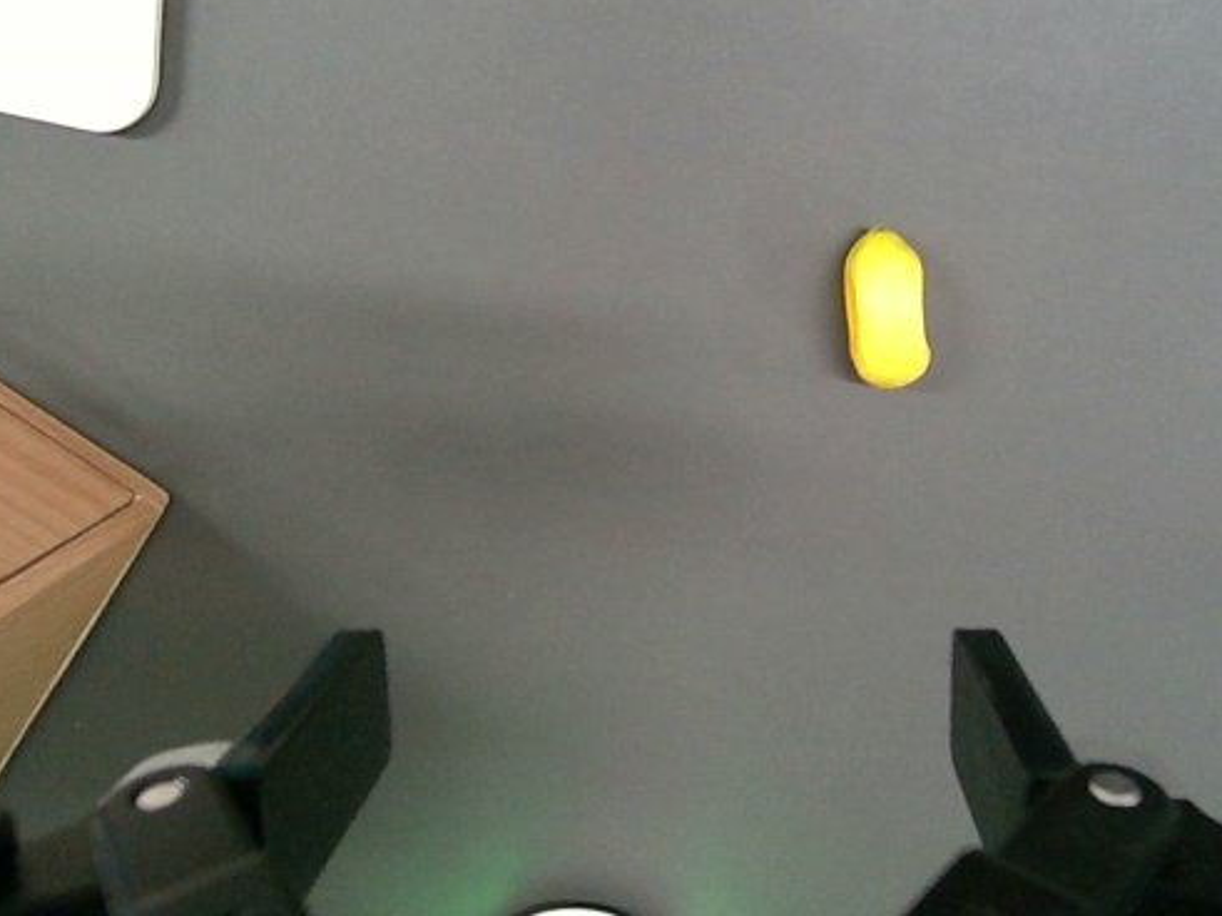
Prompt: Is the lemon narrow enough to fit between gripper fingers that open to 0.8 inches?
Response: No

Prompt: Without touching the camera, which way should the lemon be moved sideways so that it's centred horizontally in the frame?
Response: Left

